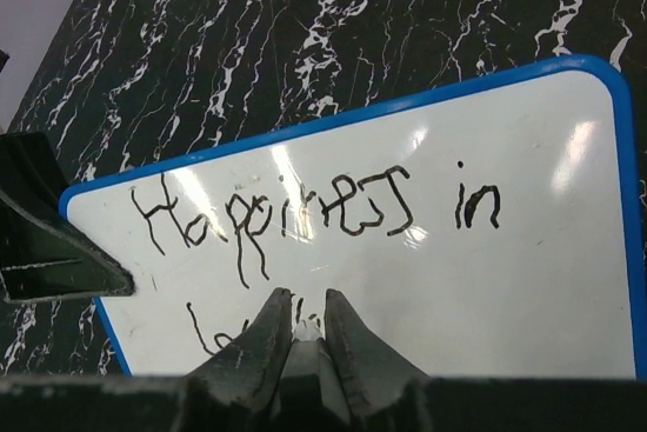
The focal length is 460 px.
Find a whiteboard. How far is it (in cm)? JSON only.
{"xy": [467, 210], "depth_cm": 20.1}
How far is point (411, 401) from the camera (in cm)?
3.9
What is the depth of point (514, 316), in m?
0.207
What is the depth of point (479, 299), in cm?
21.1
